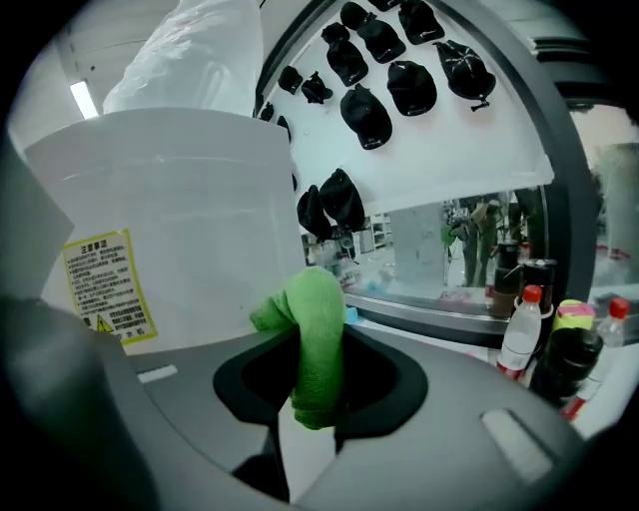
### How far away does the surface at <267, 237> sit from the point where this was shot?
Roughly 11.4 centimeters from the viewpoint.

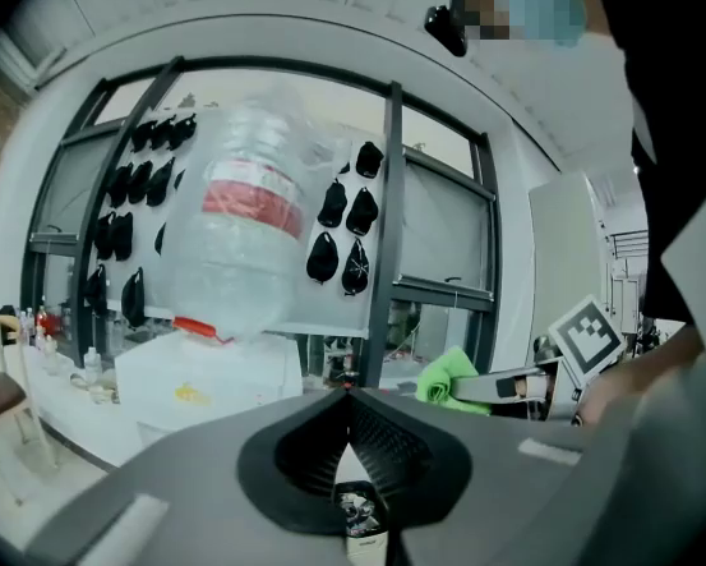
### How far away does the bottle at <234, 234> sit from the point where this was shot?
Roughly 24.5 centimeters from the viewpoint.

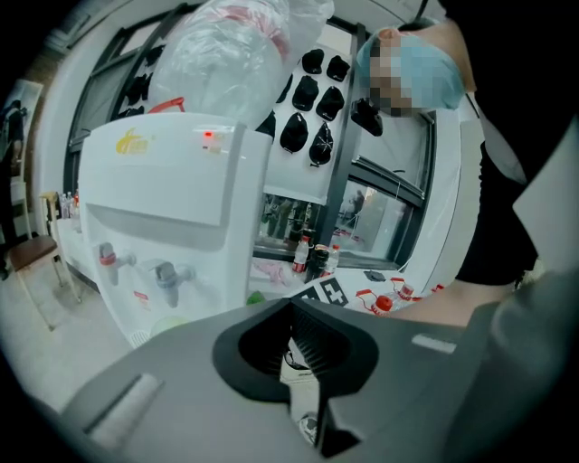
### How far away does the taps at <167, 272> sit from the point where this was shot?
Roughly 11.0 centimeters from the viewpoint.

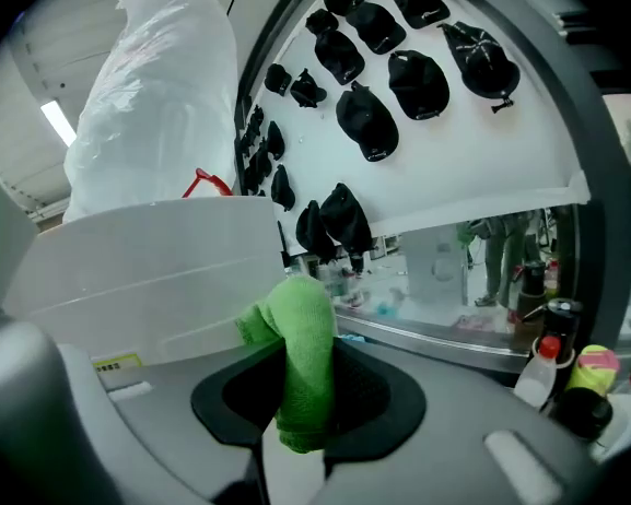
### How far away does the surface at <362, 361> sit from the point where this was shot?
Roughly 6.7 centimeters from the viewpoint.

